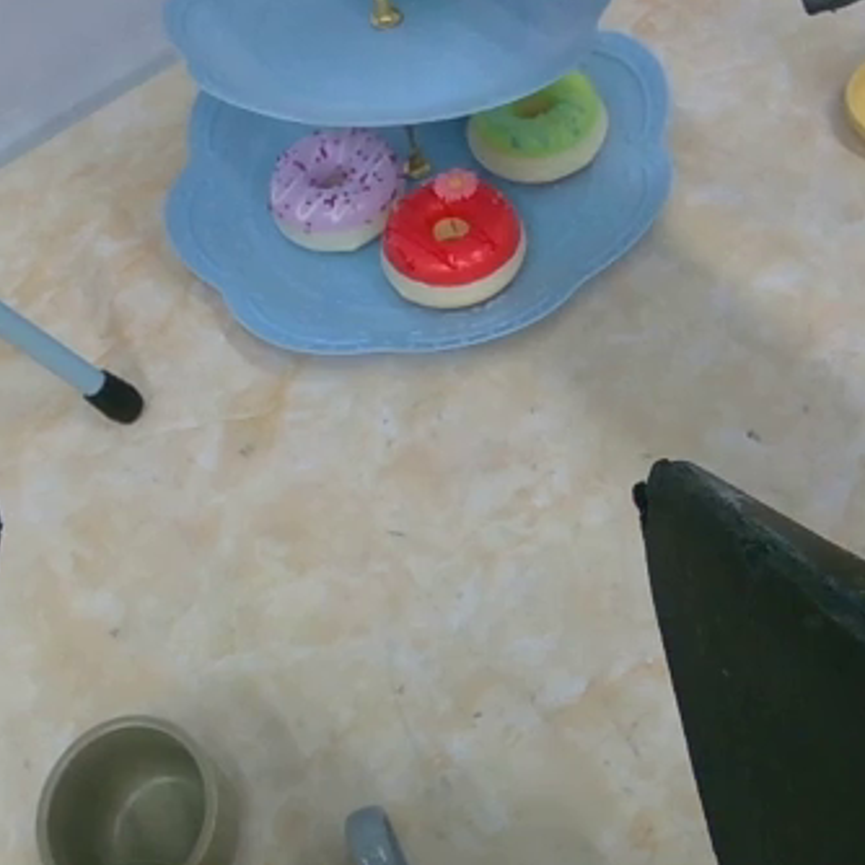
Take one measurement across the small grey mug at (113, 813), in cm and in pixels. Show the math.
True size ≈ 7.3 cm
Edges: (37, 829), (235, 788)
Size in the image = √((235 − 37)² + (829 − 788)²) = 202 px
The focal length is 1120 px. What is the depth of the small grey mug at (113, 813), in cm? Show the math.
Distance from the camera = focal length × true size ÷ size in the image = 1120 × 7.3 ÷ 202 = 40.5 cm
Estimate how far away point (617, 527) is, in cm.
46.3
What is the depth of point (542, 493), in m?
0.480
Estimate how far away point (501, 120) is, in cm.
55.9
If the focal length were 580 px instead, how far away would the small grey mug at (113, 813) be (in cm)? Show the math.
Distance from the camera = focal length × true size ÷ size in the image = 580 × 7.3 ÷ 202 = 21.0 cm
